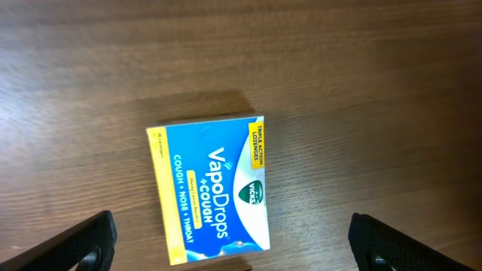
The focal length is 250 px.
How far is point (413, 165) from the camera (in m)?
0.244
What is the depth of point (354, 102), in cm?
21.7
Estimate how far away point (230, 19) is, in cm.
18.4
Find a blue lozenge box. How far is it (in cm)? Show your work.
Pixel: (208, 153)
Opposite edges: (159, 196), (264, 179)
Apparent span = √((264 − 159)² + (196 − 179)²) = 106 px
Real span ≈ 7.8 cm
Distance = focal length × real span / apparent span = 250 × 7.8 / 106 = 18.4 cm
